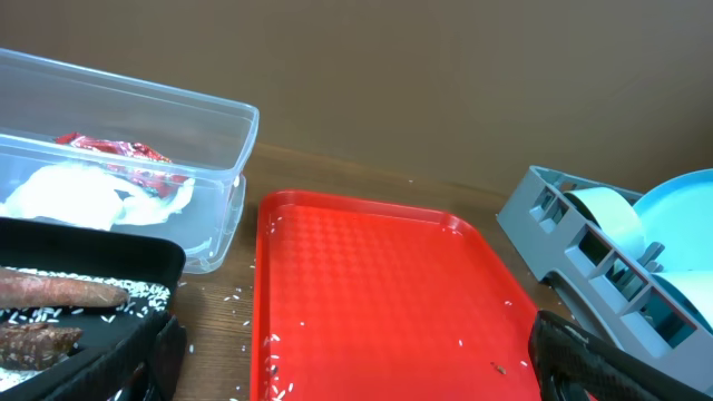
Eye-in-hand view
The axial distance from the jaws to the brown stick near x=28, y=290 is 11.9 centimetres.
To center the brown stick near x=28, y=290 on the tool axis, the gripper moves 22.1 centimetres left and 8.8 centimetres down.
